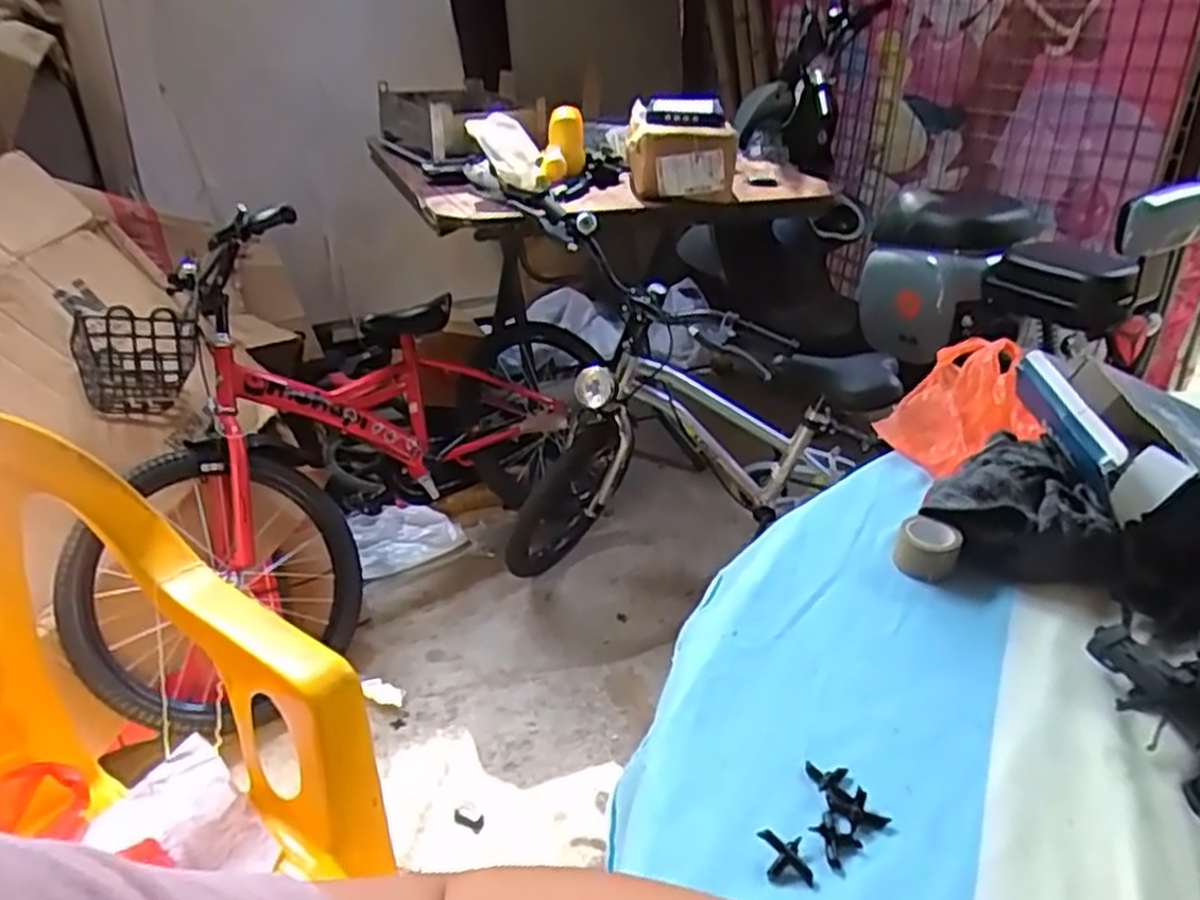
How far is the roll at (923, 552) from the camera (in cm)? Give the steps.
Opposite edges: (895, 539), (957, 560)
Real size ≈ 4.2 cm
Size in the image = sqrt((957 - 895)^2 + (560 - 539)^2) = 65 px
Focal length ≈ 800 px
Distance = focal length * real size / size in the image = 800 * 4.2 / 65 = 51.7 cm
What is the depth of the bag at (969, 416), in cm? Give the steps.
Opposite edges: (873, 424), (1018, 365)
Real size ≈ 12.4 cm
Size in the image = sqrt((1018 - 873)^2 + (424 - 365)^2) = 157 px
Distance = focal length * real size / size in the image = 800 * 12.4 / 157 = 63.2 cm
